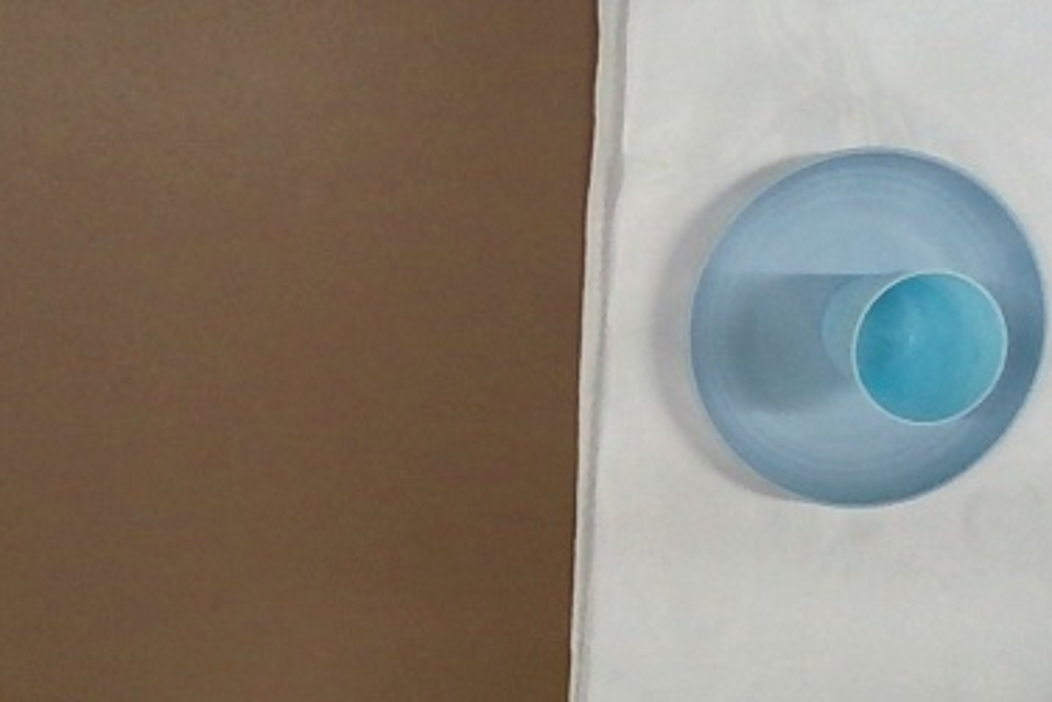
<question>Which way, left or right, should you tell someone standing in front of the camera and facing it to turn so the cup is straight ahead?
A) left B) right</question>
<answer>A)</answer>
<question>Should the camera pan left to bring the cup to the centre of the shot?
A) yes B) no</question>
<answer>B)</answer>
